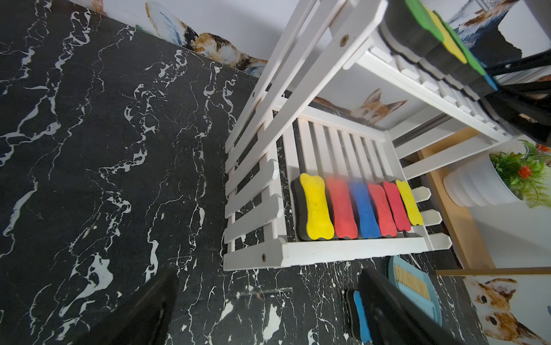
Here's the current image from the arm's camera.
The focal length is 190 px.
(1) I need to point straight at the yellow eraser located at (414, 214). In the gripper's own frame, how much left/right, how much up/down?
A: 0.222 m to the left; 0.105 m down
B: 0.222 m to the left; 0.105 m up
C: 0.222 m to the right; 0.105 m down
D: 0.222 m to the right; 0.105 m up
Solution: C
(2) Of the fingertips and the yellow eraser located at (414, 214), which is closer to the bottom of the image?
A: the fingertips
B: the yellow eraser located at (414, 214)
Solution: A
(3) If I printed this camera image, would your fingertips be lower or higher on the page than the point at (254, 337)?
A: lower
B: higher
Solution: B
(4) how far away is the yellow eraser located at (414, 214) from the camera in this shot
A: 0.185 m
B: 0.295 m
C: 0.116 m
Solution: B
